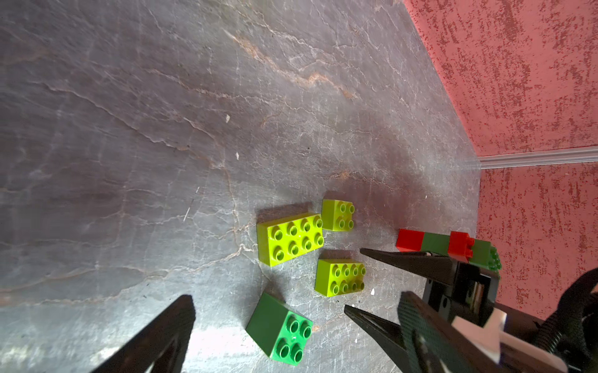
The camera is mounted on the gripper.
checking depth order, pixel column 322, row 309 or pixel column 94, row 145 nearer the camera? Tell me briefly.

Pixel column 94, row 145 is the nearer one.

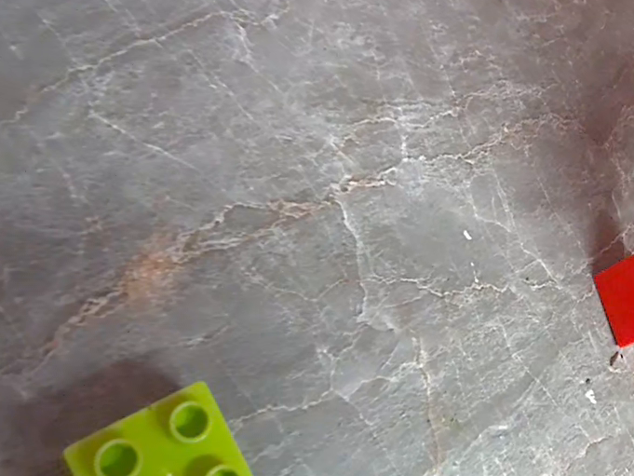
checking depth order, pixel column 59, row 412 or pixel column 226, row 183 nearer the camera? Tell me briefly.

Pixel column 59, row 412 is the nearer one.

